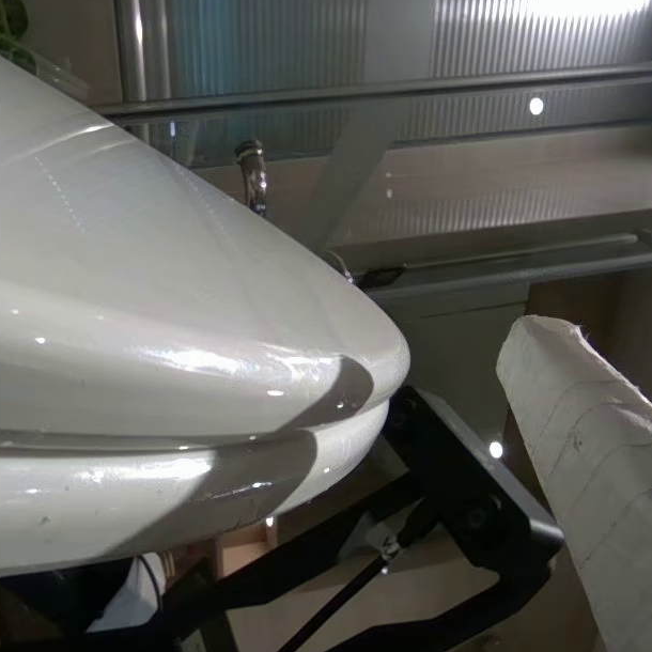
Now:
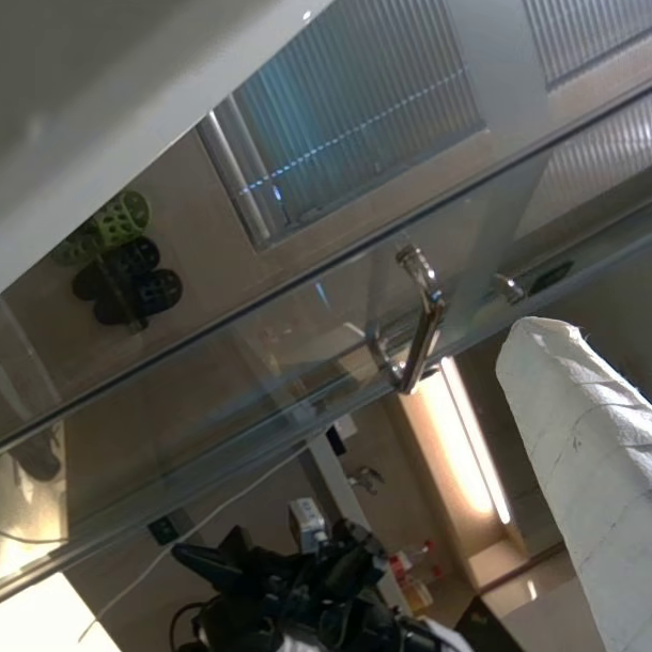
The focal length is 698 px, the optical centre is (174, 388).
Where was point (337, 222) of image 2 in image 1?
[212, 180]
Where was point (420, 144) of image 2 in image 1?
[314, 138]
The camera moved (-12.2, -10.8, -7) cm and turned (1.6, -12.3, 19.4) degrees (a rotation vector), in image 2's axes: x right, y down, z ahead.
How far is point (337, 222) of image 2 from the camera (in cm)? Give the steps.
Same point in image 1: (212, 180)
Lens distortion: small
Without the rotation = (212, 180) rotated by (-1.6, 12.3, -19.4) degrees = (292, 170)
Disparity in y = 170 - 222 = -52 px
Pixels from centre = 170 - 388 = -218 px
Depth = (focal length * move down - pixels from centre * move ahead) / disparity = (698 * (-10.8) - (-218) * (-7)) / (-52) = (-7538.4 - 1526) / (-52) = -9064.4 / (-52) = 174.3 cm
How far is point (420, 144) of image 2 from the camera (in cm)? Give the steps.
Same point in image 1: (314, 138)
Lens distortion: small
Without the rotation = (314, 138) rotated by (-1.6, 12.3, -19.4) degrees = (379, 87)
Disparity in y = 87 - 144 = -57 px
Pixels from centre = 87 - 388 = -301 px
Depth = (focal length * move down - pixels from centre * move ahead) / disparity = (698 * (-10.8) - (-301) * (-7)) / (-57) = (-7538.4 - 2107) / (-57) = -9645.4 / (-57) = 169.2 cm
